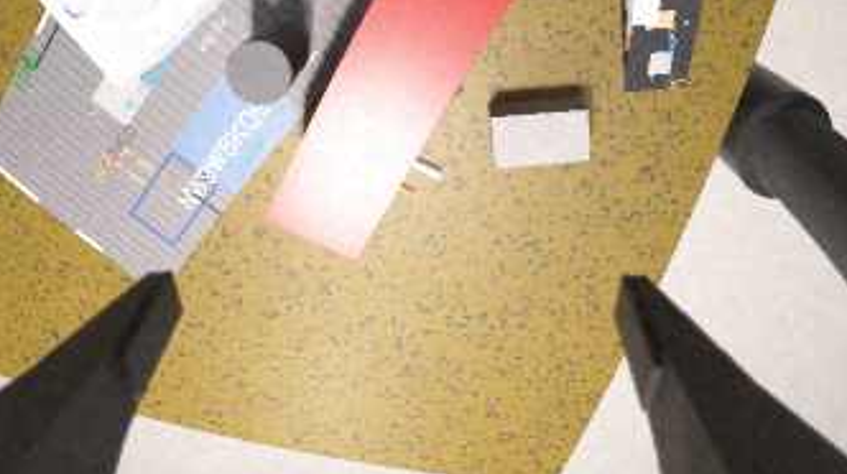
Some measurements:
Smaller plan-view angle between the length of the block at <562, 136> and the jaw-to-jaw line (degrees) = 6 degrees
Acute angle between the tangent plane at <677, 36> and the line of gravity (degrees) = 65 degrees
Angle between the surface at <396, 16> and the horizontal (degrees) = 0 degrees
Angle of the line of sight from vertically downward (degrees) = 30 degrees
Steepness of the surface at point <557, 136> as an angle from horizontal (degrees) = 0 degrees
